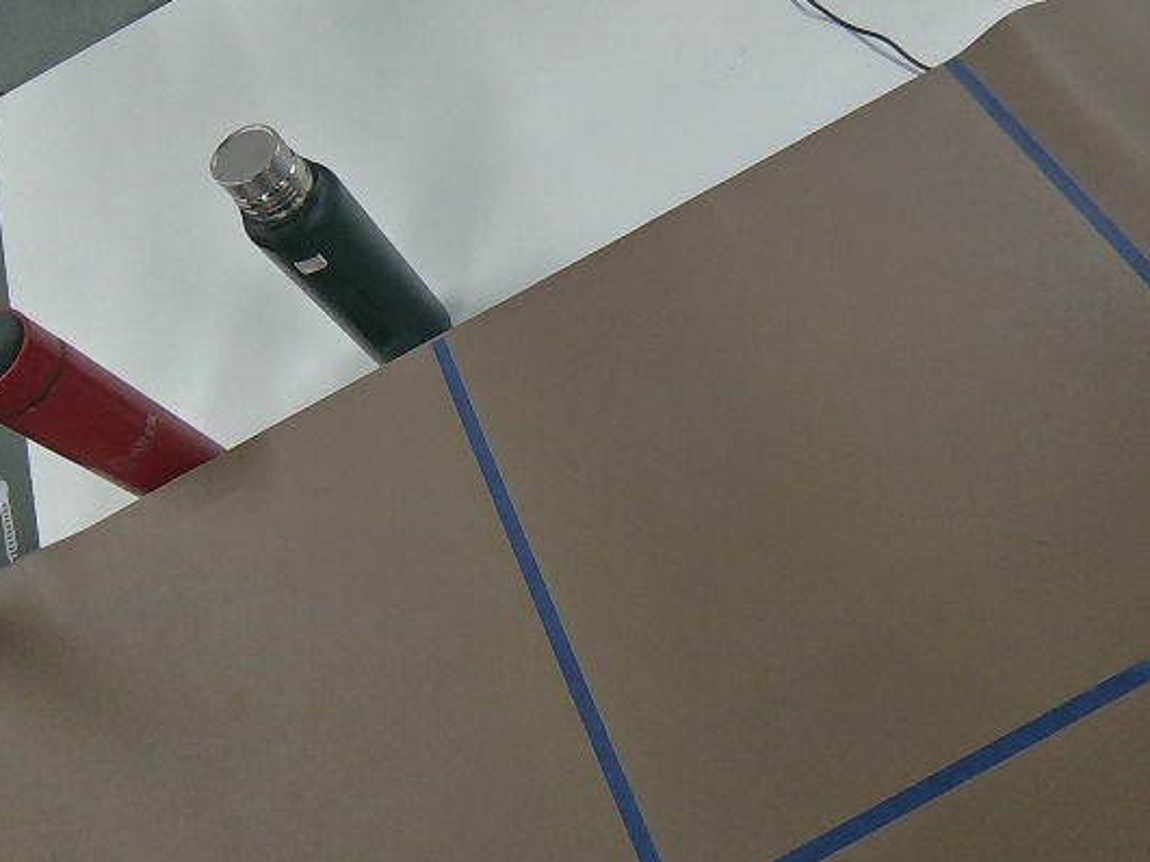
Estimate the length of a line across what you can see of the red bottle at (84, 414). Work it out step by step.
True span ≈ 6.0 cm
Endpoints: (59, 454), (111, 375)
Apparent span = √((111 − 59)² + (454 − 375)²) = 95 px
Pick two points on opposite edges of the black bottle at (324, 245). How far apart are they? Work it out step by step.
True span ≈ 6.7 cm
Endpoints: (292, 279), (362, 208)
Apparent span = √((362 − 292)² + (279 − 208)²) = 100 px
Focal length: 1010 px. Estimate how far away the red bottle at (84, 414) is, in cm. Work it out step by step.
Distance from the camera = focal length × true span ÷ apparent span = 1010 × 6.0 ÷ 95 = 63.8 cm
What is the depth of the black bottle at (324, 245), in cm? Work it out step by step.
Distance from the camera = focal length × true span ÷ apparent span = 1010 × 6.7 ÷ 100 = 67.7 cm
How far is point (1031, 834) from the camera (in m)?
0.478
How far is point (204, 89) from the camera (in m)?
1.025
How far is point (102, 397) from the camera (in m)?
0.645
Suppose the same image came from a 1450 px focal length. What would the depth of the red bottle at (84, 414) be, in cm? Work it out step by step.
Distance from the camera = focal length × true span ÷ apparent span = 1450 × 6.0 ÷ 95 = 91.6 cm
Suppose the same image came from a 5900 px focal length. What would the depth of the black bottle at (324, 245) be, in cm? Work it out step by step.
Distance from the camera = focal length × true span ÷ apparent span = 5900 × 6.7 ÷ 100 = 395.3 cm
